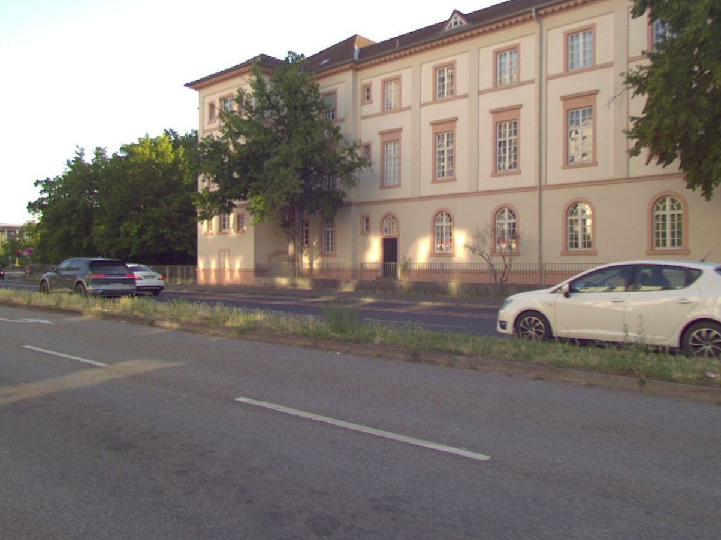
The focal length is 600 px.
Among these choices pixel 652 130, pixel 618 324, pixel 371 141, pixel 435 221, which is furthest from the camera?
pixel 371 141

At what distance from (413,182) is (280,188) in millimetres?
7588

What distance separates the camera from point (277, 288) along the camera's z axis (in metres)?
33.2

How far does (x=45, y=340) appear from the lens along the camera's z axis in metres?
11.2

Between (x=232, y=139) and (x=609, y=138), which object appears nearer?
(x=609, y=138)

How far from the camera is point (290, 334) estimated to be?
10.4 meters

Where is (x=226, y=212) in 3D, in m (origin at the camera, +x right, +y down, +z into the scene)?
(-7.50, -3.12, 33.29)

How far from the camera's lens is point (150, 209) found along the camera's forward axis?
153 ft

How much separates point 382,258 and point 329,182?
19.6 ft

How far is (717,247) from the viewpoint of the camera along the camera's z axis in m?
22.9

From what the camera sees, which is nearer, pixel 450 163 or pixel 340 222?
pixel 450 163

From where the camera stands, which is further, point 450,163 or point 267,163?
point 267,163

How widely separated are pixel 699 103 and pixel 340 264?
70.5 feet

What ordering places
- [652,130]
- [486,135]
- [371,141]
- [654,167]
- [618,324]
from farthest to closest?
[371,141] → [486,135] → [654,167] → [652,130] → [618,324]

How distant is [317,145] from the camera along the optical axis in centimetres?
3003

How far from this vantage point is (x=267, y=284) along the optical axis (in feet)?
111

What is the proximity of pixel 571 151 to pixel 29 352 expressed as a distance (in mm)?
23640

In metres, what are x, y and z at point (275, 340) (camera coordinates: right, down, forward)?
(-1.50, 1.21, 10.51)

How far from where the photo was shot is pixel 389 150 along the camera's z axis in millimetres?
33813

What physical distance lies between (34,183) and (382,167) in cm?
3753

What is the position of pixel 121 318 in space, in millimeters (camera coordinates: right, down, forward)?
(-5711, 1120, 14210)

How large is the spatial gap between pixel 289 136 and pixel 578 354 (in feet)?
92.0

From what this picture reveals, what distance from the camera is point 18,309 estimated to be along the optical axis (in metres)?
18.3
